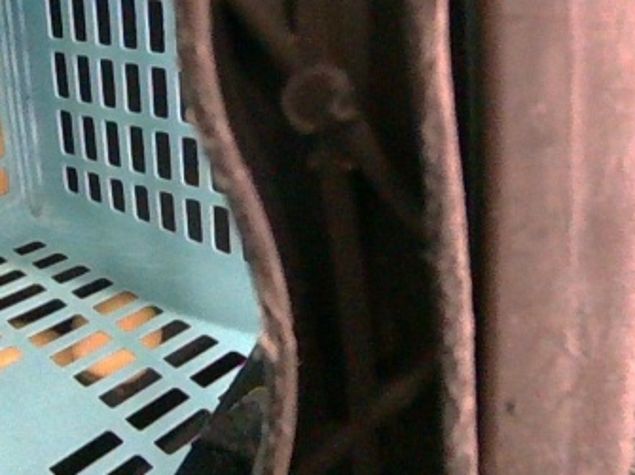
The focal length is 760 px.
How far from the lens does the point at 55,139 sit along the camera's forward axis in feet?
1.11

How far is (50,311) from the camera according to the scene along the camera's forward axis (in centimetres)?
32.2

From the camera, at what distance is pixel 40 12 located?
0.32 m

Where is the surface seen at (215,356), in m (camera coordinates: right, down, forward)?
(-0.040, 0.046, 0.299)

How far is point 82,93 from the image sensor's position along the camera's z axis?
1.059 feet

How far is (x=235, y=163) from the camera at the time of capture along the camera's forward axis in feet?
0.24

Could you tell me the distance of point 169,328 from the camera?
0.31 meters

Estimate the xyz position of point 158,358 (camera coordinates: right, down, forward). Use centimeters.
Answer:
(-6.1, 4.6, 29.7)

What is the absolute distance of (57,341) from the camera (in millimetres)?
303

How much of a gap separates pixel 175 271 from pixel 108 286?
0.04 m

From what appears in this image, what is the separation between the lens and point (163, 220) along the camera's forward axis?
0.32 m

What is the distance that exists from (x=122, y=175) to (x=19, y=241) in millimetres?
68

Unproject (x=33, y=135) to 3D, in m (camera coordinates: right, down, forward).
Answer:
(-0.130, -0.047, 0.342)

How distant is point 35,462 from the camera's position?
9.93 inches
